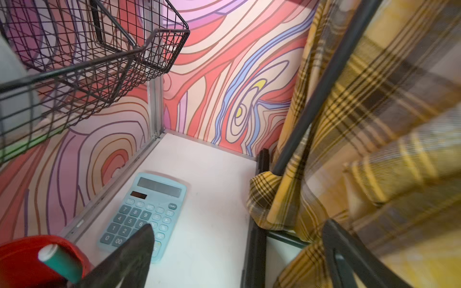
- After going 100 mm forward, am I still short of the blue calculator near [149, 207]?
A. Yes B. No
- A.
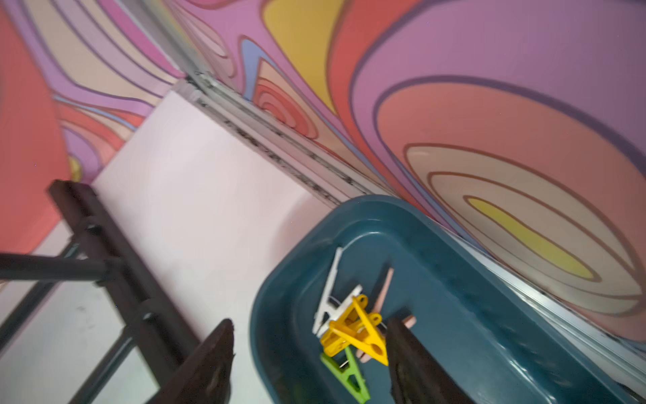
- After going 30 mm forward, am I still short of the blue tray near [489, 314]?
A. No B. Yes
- B.
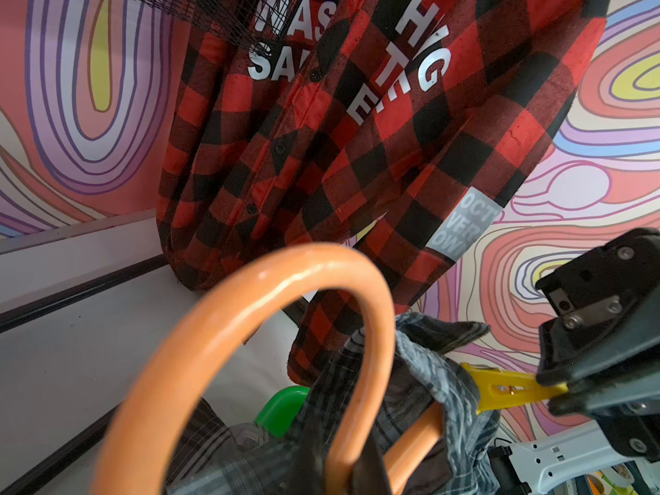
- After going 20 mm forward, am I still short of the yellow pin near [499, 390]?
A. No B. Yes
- B.
